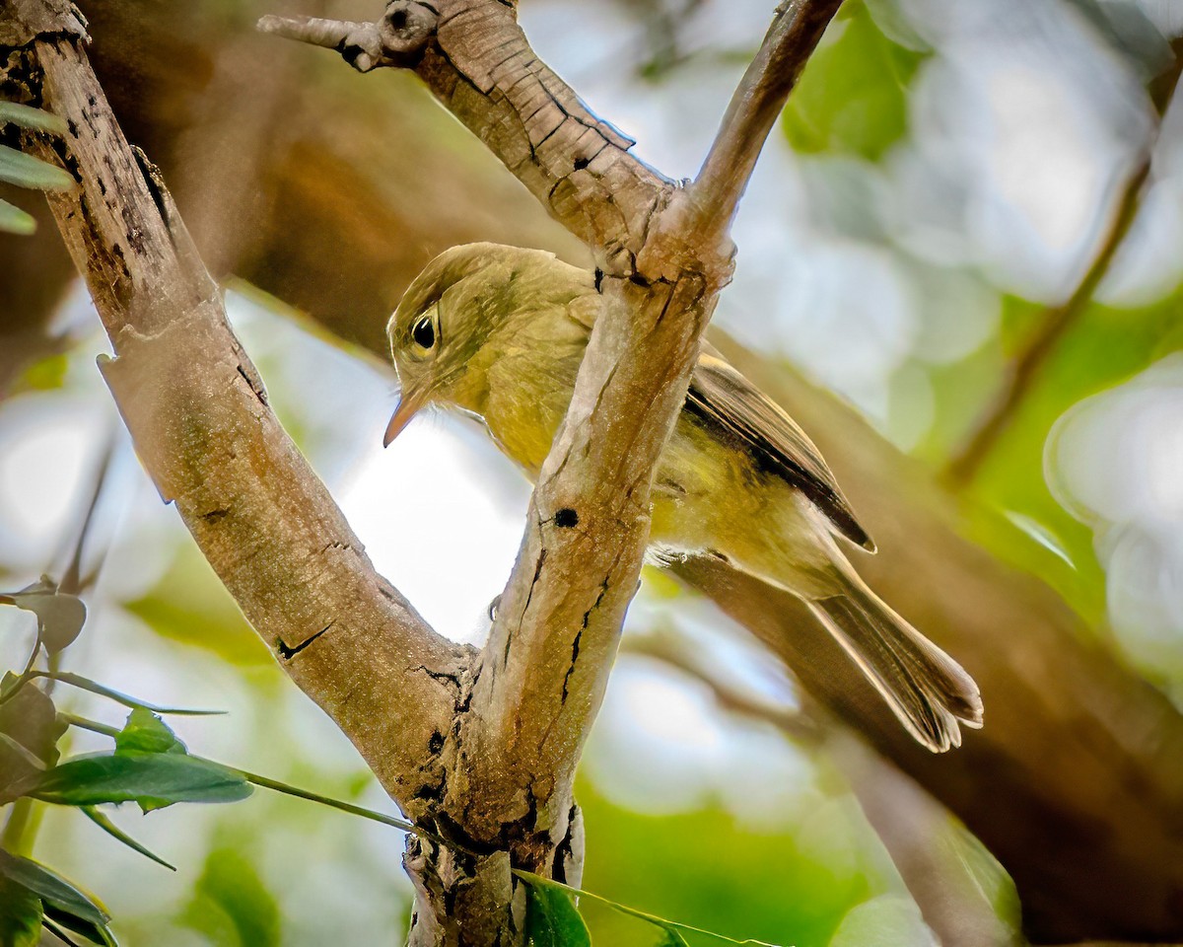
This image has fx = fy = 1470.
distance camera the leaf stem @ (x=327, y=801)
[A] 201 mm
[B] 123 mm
A
